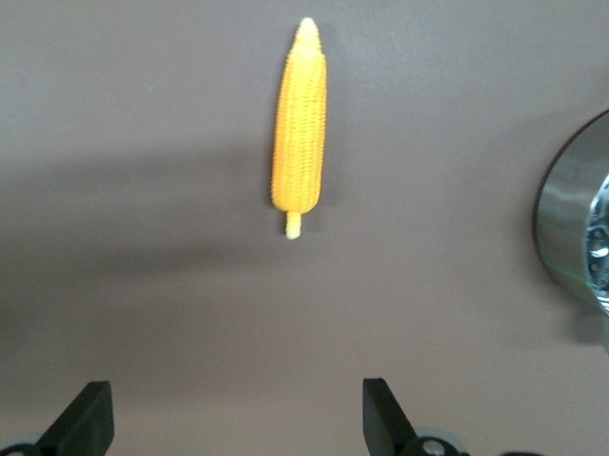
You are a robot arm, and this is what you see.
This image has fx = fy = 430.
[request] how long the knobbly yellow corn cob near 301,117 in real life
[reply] around 21.7 cm
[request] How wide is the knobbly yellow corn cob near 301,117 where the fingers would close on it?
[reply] around 5.0 cm
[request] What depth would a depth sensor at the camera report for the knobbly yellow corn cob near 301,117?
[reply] around 40.1 cm
